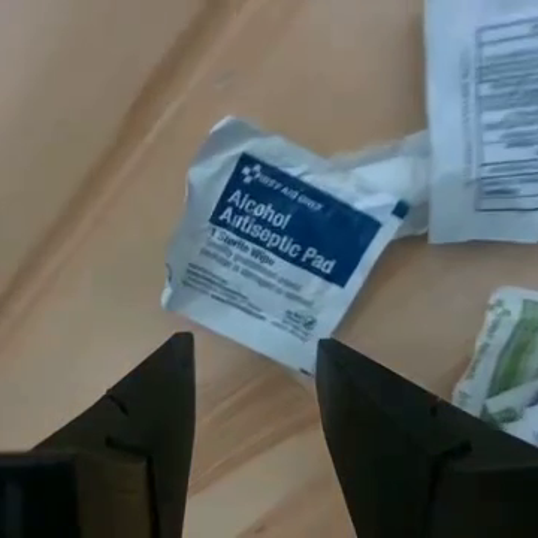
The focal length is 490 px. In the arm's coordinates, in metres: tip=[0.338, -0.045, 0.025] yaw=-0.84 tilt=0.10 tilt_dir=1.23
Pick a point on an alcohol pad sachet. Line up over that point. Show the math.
Alcohol pad sachet: at (280, 247)
Spot straight below the gripper: (259, 335)
Error right in the image ≈ 0.004 m
Error up in the image ≈ 0.023 m
Image right, in the arm's axes = (cos(yaw), sin(yaw)) = (cos(-0.84), sin(-0.84)) = (0.667, -0.745)
Image up, in the arm's axes = (-sin(yaw), cos(yaw)) = (0.745, 0.667)
Move = error right × image right + error up × image up = 0.004 × (0.667, -0.745) + 0.023 × (0.745, 0.667) = (0.020, 0.012) m
Goal = tip + move = (0.338, -0.045) + (0.020, 0.012) = (0.358, -0.033) m
Distance to move = √(0.020² + 0.012²) = 0.023 m
Already lined up (within 0.02 m)? 0.023 ≥ 0.02, so no
